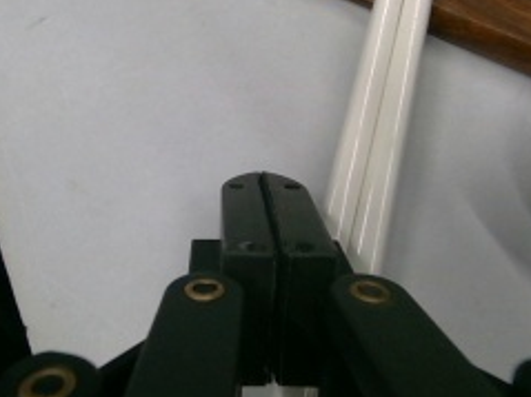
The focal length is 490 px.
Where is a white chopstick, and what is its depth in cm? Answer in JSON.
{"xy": [365, 169], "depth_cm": 10.7}
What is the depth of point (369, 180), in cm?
10.6
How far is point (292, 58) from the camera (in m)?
0.128
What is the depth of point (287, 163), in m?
0.117
